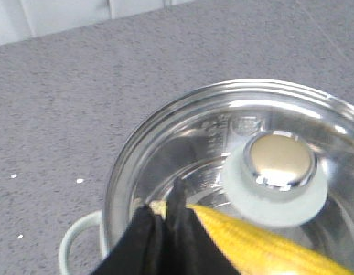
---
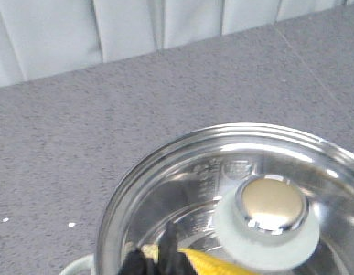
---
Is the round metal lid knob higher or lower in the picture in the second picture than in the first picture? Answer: lower
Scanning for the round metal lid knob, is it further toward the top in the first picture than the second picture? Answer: yes
